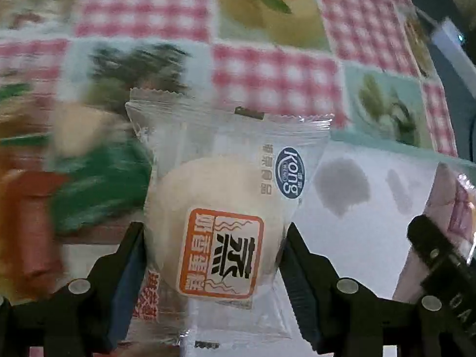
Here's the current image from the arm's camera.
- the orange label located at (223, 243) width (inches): 1
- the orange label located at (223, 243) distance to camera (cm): 10
